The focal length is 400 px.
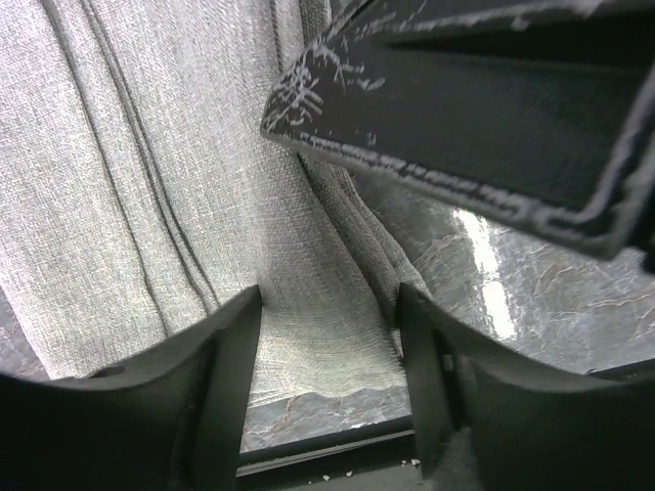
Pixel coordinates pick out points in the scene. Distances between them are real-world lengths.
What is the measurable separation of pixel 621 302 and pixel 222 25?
18.2cm

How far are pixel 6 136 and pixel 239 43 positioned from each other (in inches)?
4.20

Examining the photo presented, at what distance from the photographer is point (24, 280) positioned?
183 millimetres

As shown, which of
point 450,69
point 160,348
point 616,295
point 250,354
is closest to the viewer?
point 450,69

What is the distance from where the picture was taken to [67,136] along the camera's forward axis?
16.0 cm

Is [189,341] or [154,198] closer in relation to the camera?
[189,341]

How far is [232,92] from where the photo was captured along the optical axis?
0.136 metres

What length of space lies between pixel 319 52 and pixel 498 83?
41 millimetres

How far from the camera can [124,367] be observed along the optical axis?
0.079m

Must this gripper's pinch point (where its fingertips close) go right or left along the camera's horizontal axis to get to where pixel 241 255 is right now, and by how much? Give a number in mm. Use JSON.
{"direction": "left", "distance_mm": 36}

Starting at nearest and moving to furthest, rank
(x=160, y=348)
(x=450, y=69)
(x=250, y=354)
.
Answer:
(x=450, y=69), (x=160, y=348), (x=250, y=354)

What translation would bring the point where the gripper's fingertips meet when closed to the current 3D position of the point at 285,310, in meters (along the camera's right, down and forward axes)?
(-0.016, 0.005, 0.002)

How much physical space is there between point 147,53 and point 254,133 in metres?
0.052

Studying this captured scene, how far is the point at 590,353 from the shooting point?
16.5 cm

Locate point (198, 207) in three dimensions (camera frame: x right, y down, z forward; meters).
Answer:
(-0.055, -0.016, 0.163)

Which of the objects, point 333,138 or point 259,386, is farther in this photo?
point 259,386

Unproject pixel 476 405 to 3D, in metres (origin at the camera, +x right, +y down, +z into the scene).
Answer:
(0.025, 0.028, 0.071)

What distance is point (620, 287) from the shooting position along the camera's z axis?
158 mm

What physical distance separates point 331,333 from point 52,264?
0.435 ft

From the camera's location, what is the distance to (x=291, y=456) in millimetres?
195

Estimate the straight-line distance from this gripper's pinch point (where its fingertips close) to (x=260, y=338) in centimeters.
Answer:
3.4

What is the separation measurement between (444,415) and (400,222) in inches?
3.33

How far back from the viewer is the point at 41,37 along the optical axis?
14.5 cm

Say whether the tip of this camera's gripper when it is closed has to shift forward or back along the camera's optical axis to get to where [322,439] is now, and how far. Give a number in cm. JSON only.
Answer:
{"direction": "forward", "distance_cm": 4.0}

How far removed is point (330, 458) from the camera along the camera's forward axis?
19.3 cm

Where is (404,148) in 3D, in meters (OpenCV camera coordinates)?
(0.011, -0.015, 0.059)

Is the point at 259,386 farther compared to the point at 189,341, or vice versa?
the point at 259,386
